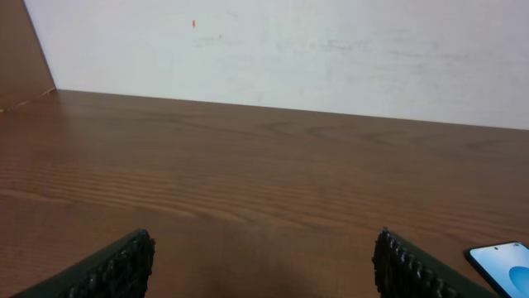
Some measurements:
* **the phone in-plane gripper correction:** right 24.7 centimeters; down 15.7 centimeters
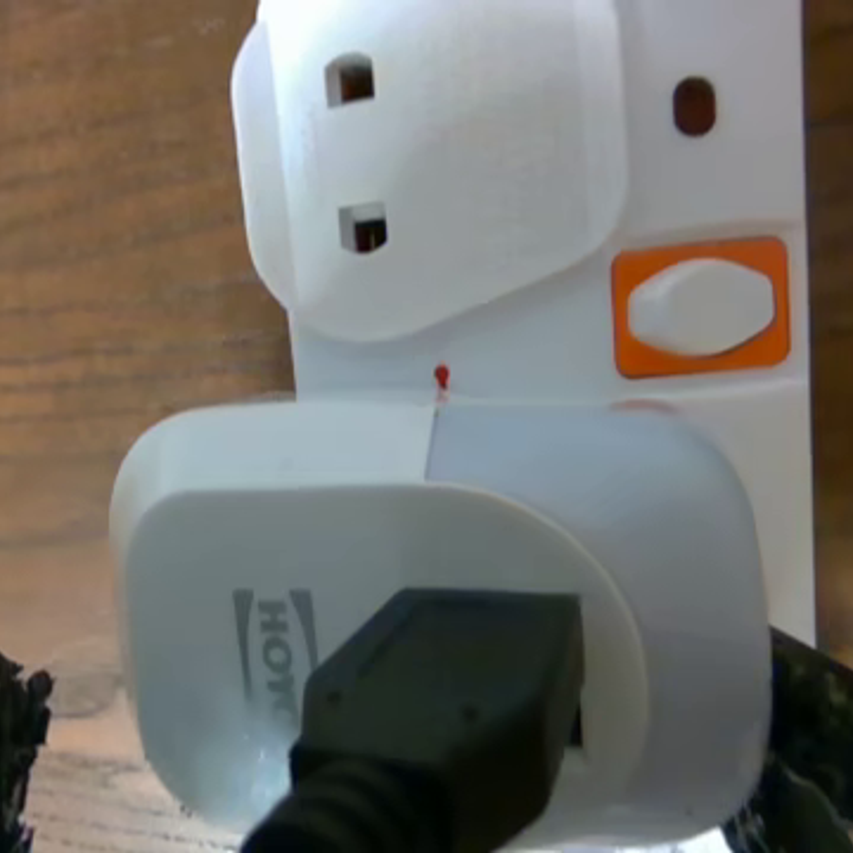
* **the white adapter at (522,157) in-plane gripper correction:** right 2.3 centimeters; up 6.2 centimeters
